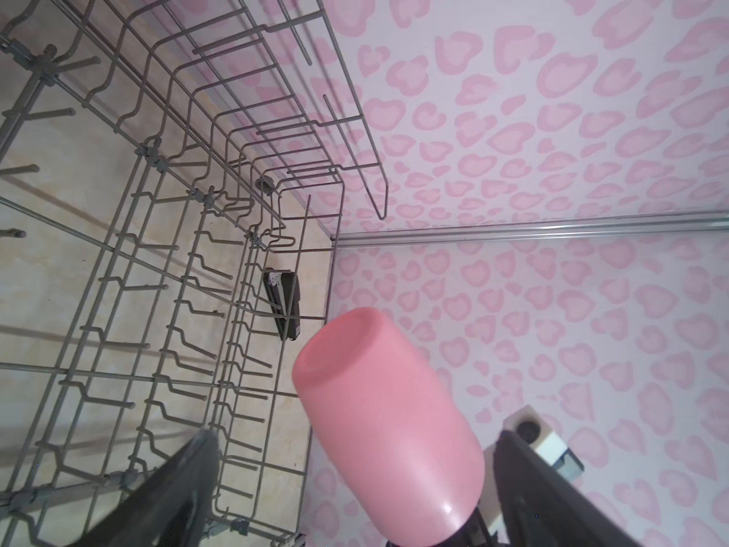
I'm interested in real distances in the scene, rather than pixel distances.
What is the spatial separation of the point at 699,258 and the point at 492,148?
1.811 ft

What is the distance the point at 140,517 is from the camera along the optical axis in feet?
0.201

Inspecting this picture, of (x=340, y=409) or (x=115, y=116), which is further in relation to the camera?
(x=115, y=116)

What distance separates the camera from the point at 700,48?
413 millimetres

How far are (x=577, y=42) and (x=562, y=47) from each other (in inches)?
0.62

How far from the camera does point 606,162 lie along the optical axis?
0.596m

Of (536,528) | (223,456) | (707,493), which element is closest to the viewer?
(536,528)

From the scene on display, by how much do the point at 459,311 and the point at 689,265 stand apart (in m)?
0.499

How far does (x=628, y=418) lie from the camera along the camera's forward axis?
662 millimetres

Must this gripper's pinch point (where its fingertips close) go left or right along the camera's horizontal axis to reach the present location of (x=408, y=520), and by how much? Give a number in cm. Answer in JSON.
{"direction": "right", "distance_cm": 2.6}

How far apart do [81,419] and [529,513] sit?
39.6 centimetres

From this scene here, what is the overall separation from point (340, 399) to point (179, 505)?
0.077m

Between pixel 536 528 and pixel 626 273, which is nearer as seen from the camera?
pixel 536 528

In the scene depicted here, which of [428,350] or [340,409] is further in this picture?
[428,350]

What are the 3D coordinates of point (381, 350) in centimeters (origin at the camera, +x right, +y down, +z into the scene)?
(0.8, 3.5, 14.7)

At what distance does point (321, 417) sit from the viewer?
14.8 cm

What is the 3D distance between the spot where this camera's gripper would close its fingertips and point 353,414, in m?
0.049

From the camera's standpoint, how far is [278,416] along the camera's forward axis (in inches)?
24.85

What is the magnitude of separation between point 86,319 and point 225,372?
200 mm

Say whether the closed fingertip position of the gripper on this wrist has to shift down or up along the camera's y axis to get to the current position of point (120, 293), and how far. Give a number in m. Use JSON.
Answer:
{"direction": "up", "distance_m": 0.031}

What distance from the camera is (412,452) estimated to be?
143 mm

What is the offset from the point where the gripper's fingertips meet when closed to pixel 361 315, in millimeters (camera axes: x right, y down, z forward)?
(3, -30, 69)

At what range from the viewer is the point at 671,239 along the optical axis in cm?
73.4

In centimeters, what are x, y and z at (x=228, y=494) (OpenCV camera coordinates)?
(-22.5, 34.2, 49.6)

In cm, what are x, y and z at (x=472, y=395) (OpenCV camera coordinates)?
(25.8, 27.7, 74.9)

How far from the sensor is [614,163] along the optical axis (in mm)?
598

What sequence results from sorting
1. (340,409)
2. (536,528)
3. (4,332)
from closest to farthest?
(536,528) → (340,409) → (4,332)
